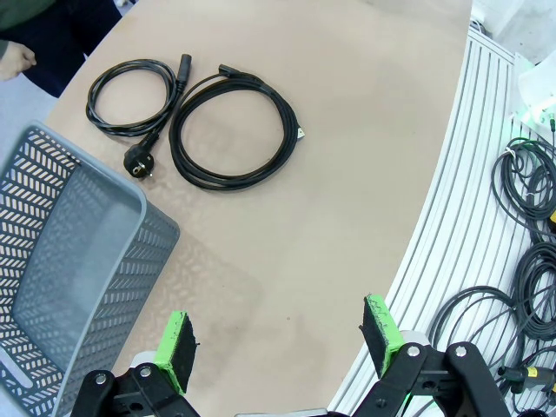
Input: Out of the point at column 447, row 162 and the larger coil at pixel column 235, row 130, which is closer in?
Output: The larger coil at pixel column 235, row 130
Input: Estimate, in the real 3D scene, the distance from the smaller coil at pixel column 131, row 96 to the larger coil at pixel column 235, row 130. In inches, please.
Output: Roughly 7.1 inches
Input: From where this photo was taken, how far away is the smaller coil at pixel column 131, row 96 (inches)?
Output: Roughly 16.1 inches
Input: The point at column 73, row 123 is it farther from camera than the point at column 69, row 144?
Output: Yes
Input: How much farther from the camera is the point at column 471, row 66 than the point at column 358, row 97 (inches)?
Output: Roughly 7.6 inches
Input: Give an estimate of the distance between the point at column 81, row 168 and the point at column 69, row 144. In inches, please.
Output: Roughly 5.7 inches
